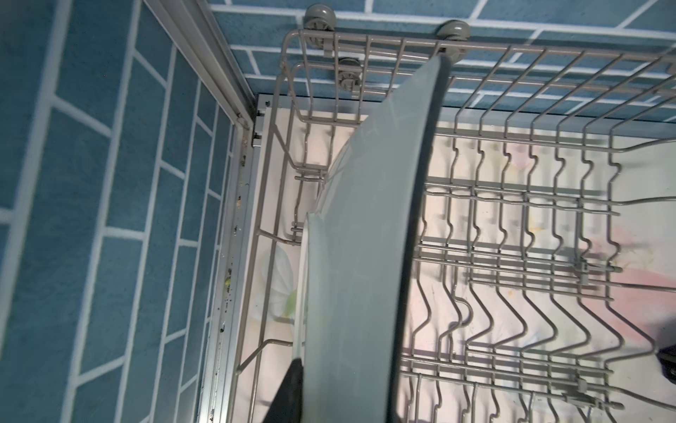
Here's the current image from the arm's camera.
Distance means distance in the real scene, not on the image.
Question: Could you work out the distance between pixel [469, 257] and pixel [237, 141]? Tell me briefly.
Answer: Best guess: 32.8cm.

Question: What's the depth to pixel [118, 268]? Tell me briefly.
Answer: Estimated at 17.7cm.

Question: Which object has the greater depth, pixel [237, 141] or pixel [148, 406]? Tell me briefly.
Answer: Pixel [237, 141], by depth.

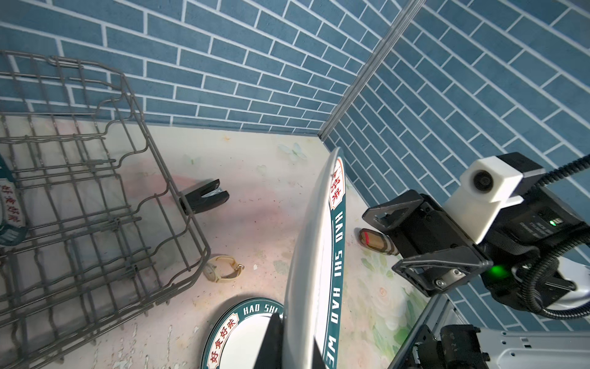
Question: Could you work out the distance between pixel [176, 297] and pixel [365, 125]? Tell me briefly.
Answer: Best guess: 82.8cm.

Question: What's the depth to pixel [124, 73]? Tell me briefly.
Answer: Estimated at 43.3cm.

Question: Which object has the greater depth, pixel [326, 351] or pixel [158, 76]? Tell me briefly.
Answer: Pixel [158, 76], by depth.

